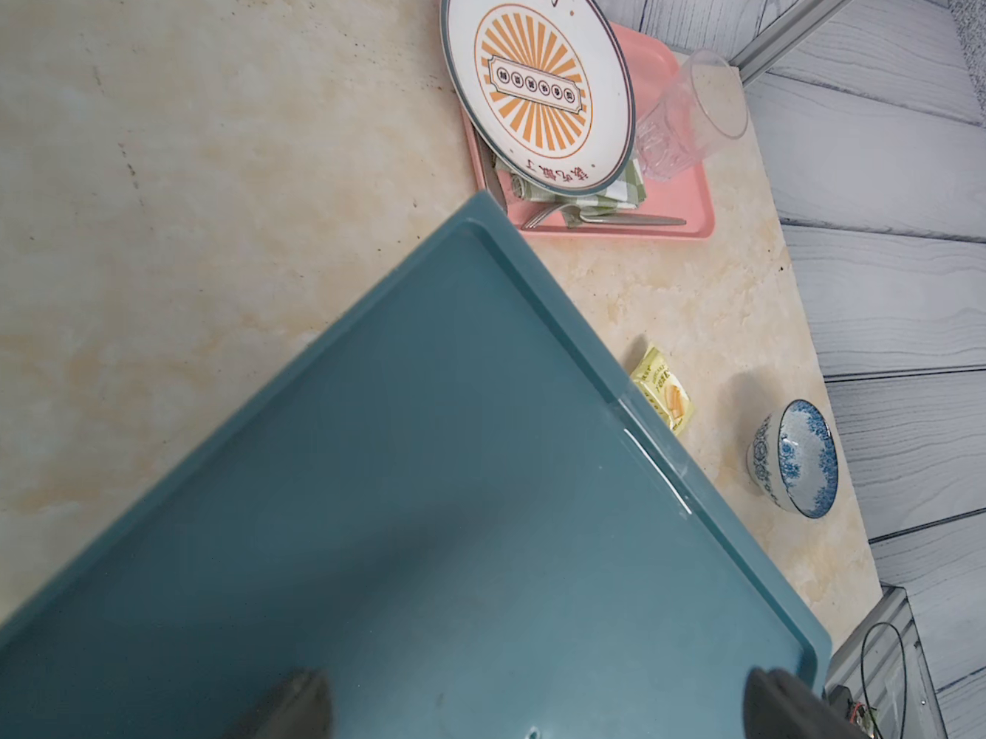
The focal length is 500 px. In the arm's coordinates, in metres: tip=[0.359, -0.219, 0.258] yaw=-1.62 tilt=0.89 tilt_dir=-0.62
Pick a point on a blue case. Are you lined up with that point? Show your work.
Blue case: pixel (449, 526)
Spot straight below the gripper: (469, 658)
Gap right in the picture ≈ -0.006 m
Gap up in the picture ≈ 0.028 m
Picture right, in the arm's axes = (cos(yaw), sin(yaw)) = (cos(-1.62), sin(-1.62)) = (-0.049, -0.999)
Picture up, in the arm's axes = (-sin(yaw), cos(yaw)) = (0.999, -0.049)
Move = gap right × picture right + gap up × picture up = -0.006 × (-0.049, -0.999) + 0.028 × (0.999, -0.049) = (0.028, 0.005) m
Target = tip + move = (0.359, -0.219) + (0.028, 0.005) = (0.387, -0.214) m
Length of the move = √(0.028² + 0.005²) = 0.028 m
Lined up (within 0.02 m)? 0.028 ≥ 0.02, so no
